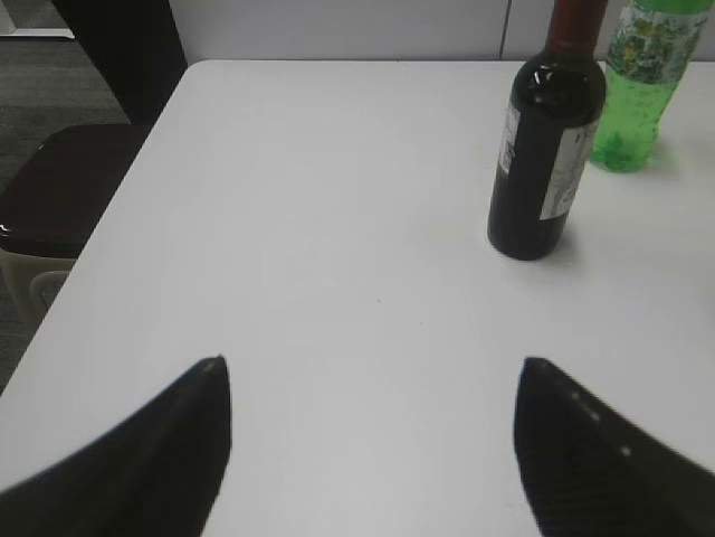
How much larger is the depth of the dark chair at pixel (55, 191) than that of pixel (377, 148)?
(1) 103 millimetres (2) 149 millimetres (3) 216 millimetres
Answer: (3)
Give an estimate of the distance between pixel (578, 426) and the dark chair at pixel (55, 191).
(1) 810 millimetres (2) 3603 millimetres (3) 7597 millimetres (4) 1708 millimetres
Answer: (1)
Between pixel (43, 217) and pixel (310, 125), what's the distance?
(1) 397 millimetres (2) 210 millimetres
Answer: (1)
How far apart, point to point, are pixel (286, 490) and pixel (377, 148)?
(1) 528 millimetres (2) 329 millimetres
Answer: (2)
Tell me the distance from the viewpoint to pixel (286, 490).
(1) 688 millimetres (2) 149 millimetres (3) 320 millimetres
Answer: (3)
